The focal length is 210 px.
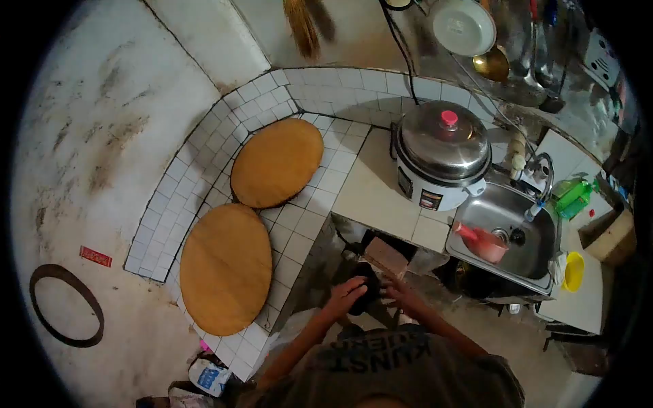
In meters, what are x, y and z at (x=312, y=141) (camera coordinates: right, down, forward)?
(-0.086, -0.289, 0.915)

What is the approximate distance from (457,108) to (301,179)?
64.3 centimetres

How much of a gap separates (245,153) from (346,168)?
552mm

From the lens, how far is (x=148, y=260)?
797mm

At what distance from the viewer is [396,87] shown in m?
0.641

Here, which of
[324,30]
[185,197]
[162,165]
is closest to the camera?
[324,30]

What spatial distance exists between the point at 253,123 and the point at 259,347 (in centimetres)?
114.1

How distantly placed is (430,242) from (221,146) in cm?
113.7

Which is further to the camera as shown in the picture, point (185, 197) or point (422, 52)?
point (185, 197)

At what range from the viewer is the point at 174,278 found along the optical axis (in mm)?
946

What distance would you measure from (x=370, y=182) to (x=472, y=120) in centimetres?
45.1

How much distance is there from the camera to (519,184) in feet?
1.889

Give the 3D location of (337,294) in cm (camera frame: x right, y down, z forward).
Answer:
(1.3, 20.2, 45.3)

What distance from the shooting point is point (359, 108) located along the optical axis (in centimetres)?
84.3

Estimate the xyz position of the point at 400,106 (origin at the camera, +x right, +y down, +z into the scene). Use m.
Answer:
(0.264, -0.383, 0.717)

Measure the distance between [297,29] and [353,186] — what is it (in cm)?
62.4

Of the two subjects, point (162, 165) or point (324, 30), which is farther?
point (162, 165)

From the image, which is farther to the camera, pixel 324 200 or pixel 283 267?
pixel 324 200

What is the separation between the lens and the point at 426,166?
50.7cm

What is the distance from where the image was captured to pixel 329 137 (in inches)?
36.48

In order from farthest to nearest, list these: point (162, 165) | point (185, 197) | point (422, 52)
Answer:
point (185, 197) > point (162, 165) > point (422, 52)

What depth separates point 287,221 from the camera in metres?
0.825

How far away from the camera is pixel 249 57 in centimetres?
75.6
